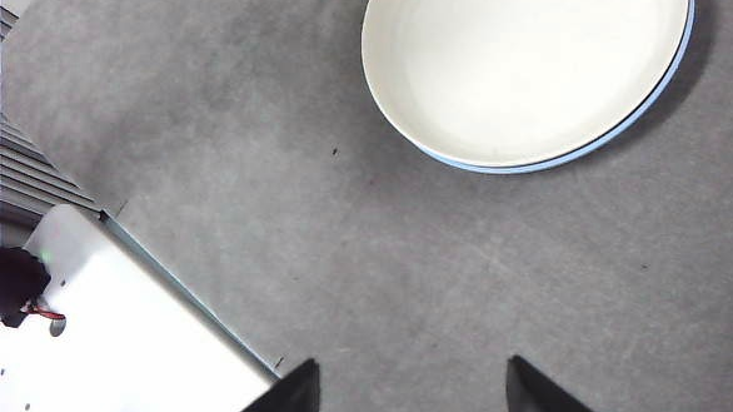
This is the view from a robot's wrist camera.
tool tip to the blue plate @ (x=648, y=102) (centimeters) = 25.5
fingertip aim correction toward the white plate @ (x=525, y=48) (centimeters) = 7.6 right, then 5.6 up
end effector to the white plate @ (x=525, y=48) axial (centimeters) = 29.1
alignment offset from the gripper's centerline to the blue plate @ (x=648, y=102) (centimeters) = 13.2 right, then 3.0 up
